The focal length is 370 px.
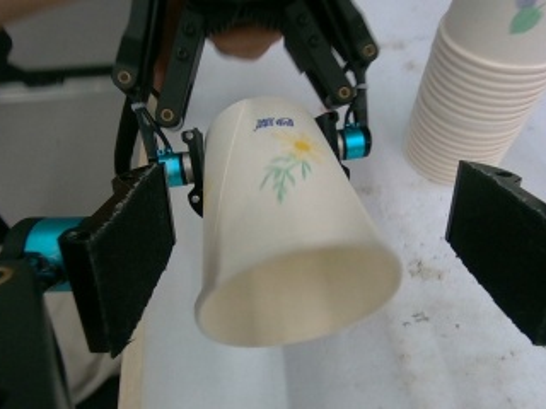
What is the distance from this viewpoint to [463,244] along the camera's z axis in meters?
0.101

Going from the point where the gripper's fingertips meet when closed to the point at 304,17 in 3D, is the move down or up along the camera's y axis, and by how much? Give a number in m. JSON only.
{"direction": "up", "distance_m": 0.088}

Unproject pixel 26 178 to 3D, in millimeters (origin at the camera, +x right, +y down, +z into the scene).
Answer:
(-783, -84, 1187)

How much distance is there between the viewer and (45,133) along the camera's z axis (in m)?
1.308

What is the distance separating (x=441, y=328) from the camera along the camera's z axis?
211 mm

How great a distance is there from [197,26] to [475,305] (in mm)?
213

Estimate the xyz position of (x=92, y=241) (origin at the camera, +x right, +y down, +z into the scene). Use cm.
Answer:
(-3.2, 0.7, 6.7)

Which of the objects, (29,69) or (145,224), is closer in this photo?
(145,224)

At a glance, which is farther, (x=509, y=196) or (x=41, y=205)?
(x=41, y=205)

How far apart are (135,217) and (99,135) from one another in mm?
1355

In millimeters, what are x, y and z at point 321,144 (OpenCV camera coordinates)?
(18, -22, 136)

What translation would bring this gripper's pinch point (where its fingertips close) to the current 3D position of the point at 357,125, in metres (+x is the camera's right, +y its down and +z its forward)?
(0.029, -0.044, 0.064)

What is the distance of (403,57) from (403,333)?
0.278 meters

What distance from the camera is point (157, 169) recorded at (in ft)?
0.330

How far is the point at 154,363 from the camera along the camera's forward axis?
209 mm

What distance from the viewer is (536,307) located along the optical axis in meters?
0.074

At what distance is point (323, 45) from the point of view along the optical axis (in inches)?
6.43

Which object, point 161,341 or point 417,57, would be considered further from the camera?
point 417,57

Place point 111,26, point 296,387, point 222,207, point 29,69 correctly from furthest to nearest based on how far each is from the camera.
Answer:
point 111,26
point 29,69
point 296,387
point 222,207

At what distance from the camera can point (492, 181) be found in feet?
0.284

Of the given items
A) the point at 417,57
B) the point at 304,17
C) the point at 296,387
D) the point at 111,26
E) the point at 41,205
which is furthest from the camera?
the point at 111,26

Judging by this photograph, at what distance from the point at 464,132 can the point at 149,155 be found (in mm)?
192

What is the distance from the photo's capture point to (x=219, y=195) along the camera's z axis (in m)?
0.125

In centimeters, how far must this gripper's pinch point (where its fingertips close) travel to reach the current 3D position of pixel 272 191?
1.5

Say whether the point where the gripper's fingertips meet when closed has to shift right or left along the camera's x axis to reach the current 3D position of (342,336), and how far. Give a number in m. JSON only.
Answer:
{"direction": "right", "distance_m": 0.028}

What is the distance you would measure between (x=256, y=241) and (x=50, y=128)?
1.477m

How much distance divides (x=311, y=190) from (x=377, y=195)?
17.0cm
